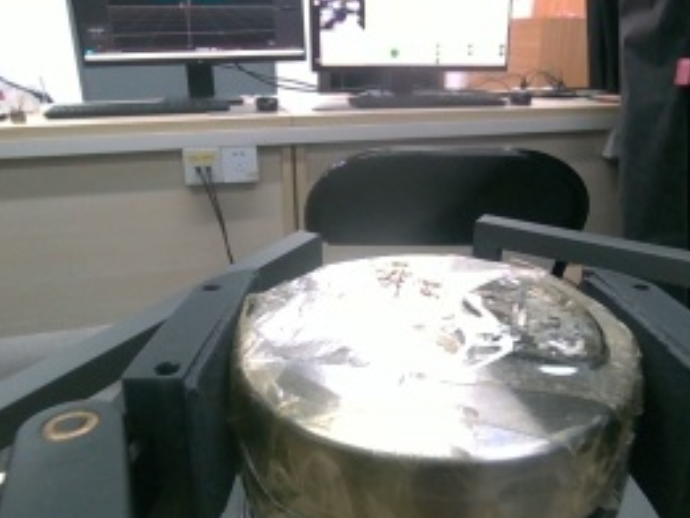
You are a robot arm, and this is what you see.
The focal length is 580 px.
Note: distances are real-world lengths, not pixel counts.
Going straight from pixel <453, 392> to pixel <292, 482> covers 21 mm.
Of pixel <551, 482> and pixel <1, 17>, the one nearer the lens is pixel <551, 482>.
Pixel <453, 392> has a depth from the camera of 67 mm.
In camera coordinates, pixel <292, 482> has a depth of 65 mm.
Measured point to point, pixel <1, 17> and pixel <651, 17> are 3254 mm apart.
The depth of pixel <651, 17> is 1285 mm.
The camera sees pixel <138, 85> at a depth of 1902 mm.
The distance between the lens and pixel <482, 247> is 329 mm.
